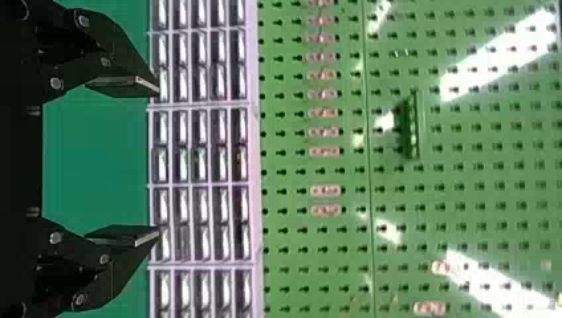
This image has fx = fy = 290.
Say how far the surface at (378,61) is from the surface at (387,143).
21.5 cm
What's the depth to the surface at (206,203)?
58.9 cm
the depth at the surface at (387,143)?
72.8 cm
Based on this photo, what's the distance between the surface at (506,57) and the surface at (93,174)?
95.8 cm
